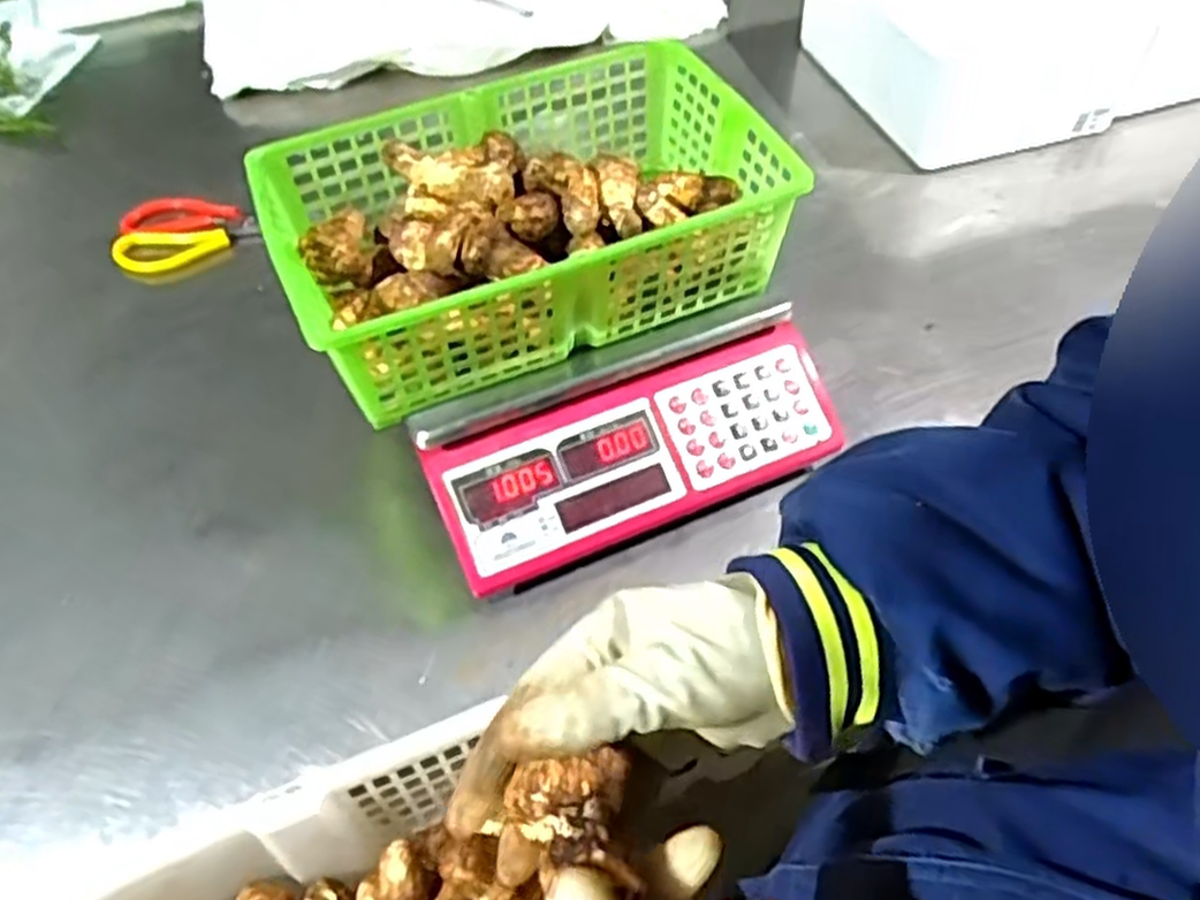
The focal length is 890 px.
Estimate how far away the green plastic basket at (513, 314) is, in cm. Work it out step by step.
Edges: (298, 329), (795, 150)
Physical span ≈ 38.0 cm
Span in pixels = sqrt((795 - 298)^2 + (329 - 150)^2) = 528 px
Distance = focal length * physical span / span in pixels = 890 * 38.0 / 528 = 64.1 cm
